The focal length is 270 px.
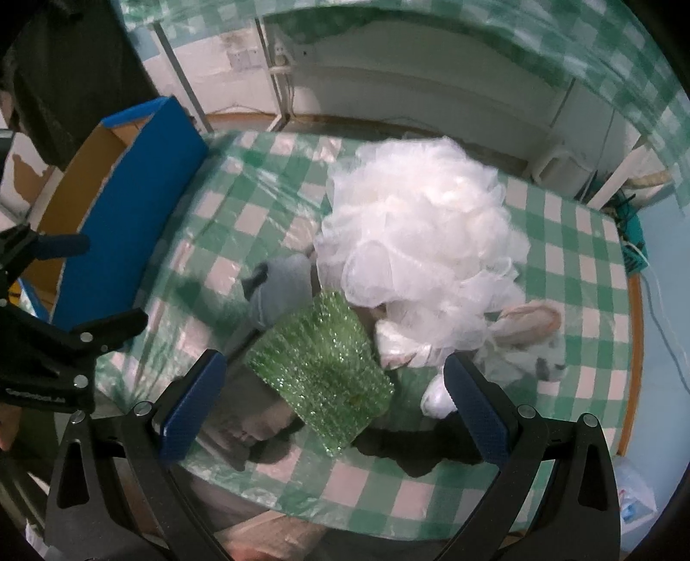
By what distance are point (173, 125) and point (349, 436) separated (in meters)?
0.38

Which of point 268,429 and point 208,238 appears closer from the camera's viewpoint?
point 268,429

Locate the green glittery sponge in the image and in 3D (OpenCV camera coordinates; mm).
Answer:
[321, 380], at (-8, 67, 168)

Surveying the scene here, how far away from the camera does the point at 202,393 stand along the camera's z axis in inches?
3.24

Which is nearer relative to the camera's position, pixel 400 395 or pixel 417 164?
pixel 417 164

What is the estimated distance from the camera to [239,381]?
171 millimetres

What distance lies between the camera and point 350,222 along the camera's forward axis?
0.587ft

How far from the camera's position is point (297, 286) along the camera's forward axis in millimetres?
191

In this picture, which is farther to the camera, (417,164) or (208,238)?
(208,238)

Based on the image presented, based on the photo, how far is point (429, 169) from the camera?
0.505 feet

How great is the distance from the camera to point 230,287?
0.25 metres

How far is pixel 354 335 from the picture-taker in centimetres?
17.9

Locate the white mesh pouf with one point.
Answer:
[421,259]

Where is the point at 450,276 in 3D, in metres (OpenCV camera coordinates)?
(0.067, -0.002, 0.143)

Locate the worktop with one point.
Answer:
(574, 276)

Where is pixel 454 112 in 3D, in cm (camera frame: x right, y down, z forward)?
(36.6, -50.8, 63.4)

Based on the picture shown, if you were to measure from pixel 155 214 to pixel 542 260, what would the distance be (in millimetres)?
465

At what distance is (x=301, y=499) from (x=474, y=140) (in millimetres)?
966

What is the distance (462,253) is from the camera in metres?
0.14

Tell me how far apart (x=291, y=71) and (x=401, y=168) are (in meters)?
0.80
